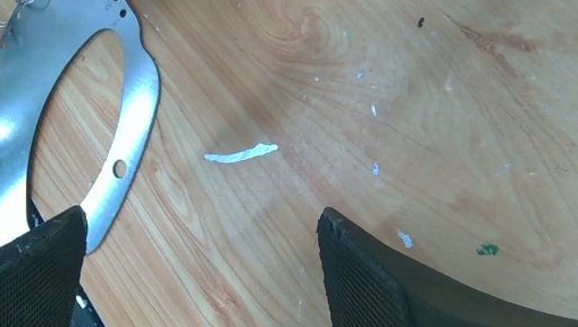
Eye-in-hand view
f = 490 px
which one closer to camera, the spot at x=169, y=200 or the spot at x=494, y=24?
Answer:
the spot at x=494, y=24
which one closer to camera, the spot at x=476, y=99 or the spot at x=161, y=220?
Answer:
the spot at x=476, y=99
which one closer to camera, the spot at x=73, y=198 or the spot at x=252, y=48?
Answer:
the spot at x=252, y=48
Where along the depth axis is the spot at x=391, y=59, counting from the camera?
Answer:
approximately 18.0 cm
